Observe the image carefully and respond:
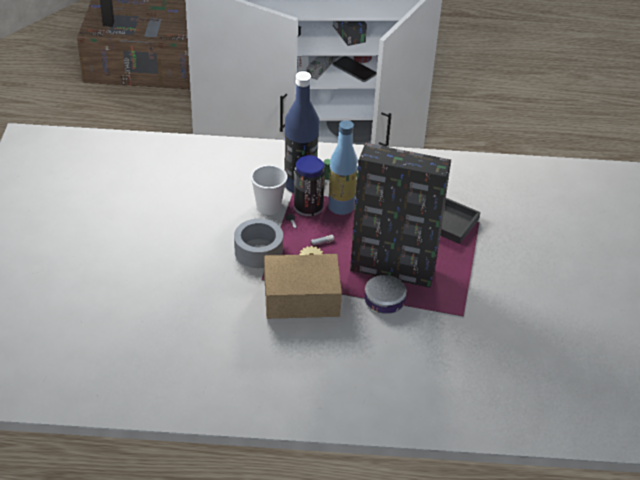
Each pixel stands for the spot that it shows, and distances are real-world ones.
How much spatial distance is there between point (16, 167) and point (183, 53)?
169.7 centimetres

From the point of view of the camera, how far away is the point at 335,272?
90.14 inches

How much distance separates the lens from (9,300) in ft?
7.550

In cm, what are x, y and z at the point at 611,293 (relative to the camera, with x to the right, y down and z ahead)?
(61.7, 11.3, 237.4)

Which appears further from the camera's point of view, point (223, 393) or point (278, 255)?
point (278, 255)

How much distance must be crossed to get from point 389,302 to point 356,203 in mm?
213

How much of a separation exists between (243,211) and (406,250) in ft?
1.373

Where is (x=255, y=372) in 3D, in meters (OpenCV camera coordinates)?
(-0.126, 0.258, 2.186)

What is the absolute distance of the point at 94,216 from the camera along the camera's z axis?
2493mm

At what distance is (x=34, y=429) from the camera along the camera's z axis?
2.090 m

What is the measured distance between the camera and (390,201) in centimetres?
223.1

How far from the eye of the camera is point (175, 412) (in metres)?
2.109

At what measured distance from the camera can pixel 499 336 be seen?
2275 mm

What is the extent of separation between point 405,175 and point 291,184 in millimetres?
442

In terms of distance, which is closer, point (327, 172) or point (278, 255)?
point (278, 255)

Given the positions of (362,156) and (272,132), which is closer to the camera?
(362,156)

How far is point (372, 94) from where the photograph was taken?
4.088 metres

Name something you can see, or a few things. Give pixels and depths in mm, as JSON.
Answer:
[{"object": "bottle", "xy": [343, 172], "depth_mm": 2436}]
